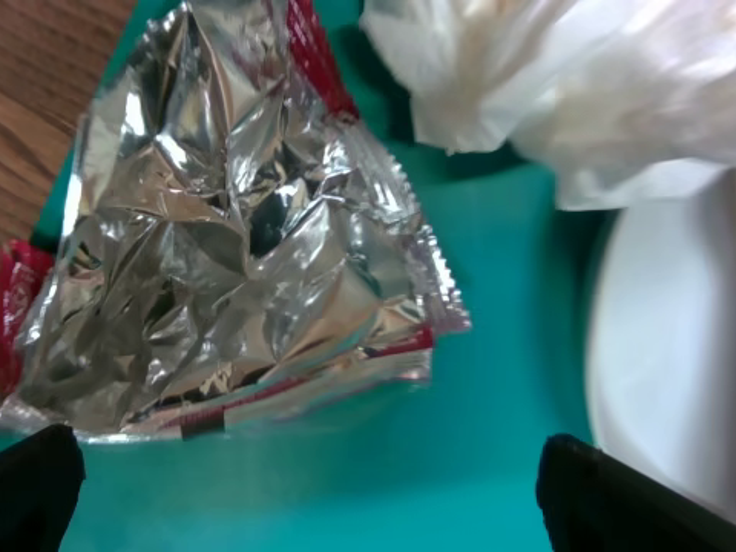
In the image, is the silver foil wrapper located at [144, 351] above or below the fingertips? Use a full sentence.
The silver foil wrapper located at [144, 351] appears above the fingertips in the image.
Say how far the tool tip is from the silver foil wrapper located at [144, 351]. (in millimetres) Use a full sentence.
Measured from the fingertips, the silver foil wrapper located at [144, 351] is 45 mm away.
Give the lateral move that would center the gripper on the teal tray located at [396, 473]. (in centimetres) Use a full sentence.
To be in line with the teal tray located at [396, 473], the fingertips should slide 3 cm to the right.
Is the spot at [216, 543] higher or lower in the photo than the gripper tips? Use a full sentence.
The spot at [216, 543] is lower in the photo.
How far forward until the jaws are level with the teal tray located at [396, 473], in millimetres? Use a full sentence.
The axial distance from the jaws to the teal tray located at [396, 473] is 41 mm.
